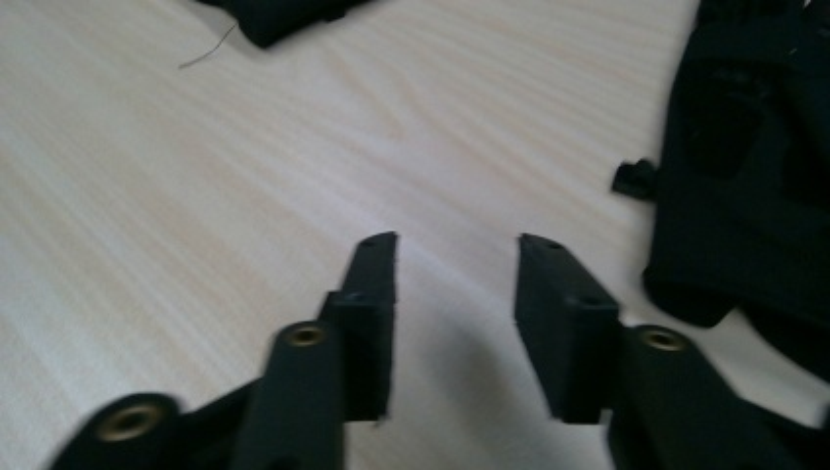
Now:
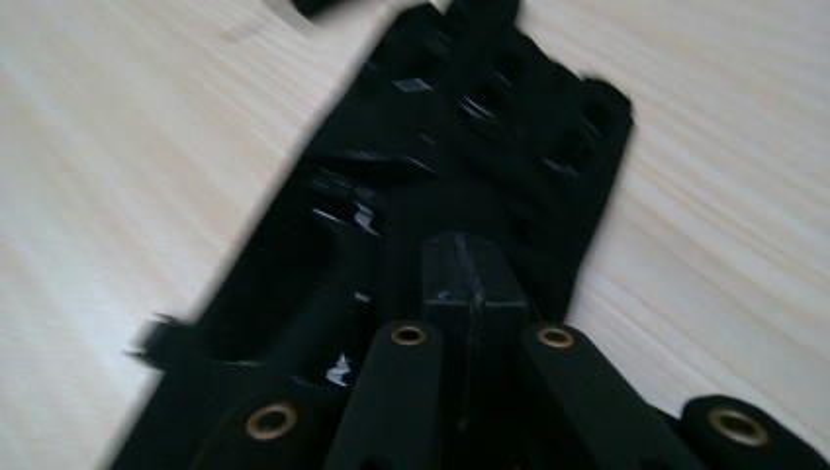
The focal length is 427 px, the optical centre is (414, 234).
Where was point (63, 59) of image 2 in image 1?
[19, 88]
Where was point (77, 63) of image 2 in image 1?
[33, 92]
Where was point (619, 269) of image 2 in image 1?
hidden
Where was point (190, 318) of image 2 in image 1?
moved
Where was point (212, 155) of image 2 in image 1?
[166, 169]
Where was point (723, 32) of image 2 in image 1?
[629, 51]
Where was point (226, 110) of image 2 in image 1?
[180, 129]
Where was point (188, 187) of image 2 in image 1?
[142, 198]
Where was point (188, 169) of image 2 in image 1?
[142, 182]
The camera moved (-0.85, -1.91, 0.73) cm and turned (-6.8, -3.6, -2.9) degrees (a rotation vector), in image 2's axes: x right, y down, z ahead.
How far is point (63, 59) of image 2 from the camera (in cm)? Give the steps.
Same point in image 1: (19, 88)
Lens distortion: small
With the camera's turn undone = (19, 88) rotated by (6.8, 3.6, 2.9) degrees = (57, 19)
Disparity in y = 19 − 59 = -40 px
Pixels from centre = 19 − 234 = -215 px
Depth = (focal length × move down − pixels from centre × move ahead) / disparity = (427 × (-1.91) − (-215) × 0.73) / (-40) = (-815.57 − (-156.95)) / (-40) = -658.62 / (-40) = 16.5 cm
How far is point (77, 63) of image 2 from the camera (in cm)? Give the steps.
Same point in image 1: (33, 92)
Lens distortion: small
With the camera's turn undone = (33, 92) rotated by (6.8, 3.6, 2.9) degrees = (70, 24)
Disparity in y = 24 − 63 = -39 px
Pixels from centre = 24 − 234 = -210 px
Depth = (focal length × move down − pixels from centre × move ahead) / disparity = (427 × (-1.91) − (-210) × 0.73) / (-39) = (-815.57 − (-153.3)) / (-39) = -662.27 / (-39) = 17.0 cm
